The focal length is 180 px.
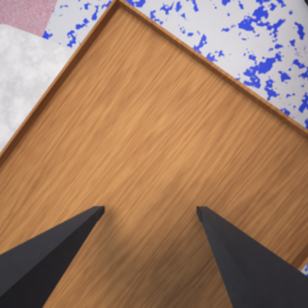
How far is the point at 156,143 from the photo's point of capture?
16.6 centimetres

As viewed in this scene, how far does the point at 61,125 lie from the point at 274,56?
210 mm

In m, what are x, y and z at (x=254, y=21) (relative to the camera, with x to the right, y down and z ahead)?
(0.094, -0.122, 0.160)

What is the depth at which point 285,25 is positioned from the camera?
15.6 cm

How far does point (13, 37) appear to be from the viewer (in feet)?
0.636

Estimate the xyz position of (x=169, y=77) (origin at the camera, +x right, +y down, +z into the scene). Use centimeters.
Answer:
(1.5, -7.2, 16.6)

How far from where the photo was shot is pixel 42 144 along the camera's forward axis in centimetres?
18.3

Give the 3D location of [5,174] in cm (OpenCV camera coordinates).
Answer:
(-14.9, 2.0, 18.8)

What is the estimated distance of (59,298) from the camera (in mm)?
176

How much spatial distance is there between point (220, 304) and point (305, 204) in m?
0.114

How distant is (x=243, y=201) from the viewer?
154 mm

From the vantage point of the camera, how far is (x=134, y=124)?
17.0 centimetres

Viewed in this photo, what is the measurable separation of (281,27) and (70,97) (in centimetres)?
20.8

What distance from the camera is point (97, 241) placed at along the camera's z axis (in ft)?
0.564

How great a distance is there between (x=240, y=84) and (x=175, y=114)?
6.0 cm

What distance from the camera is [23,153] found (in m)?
0.185

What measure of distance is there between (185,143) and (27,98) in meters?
0.168
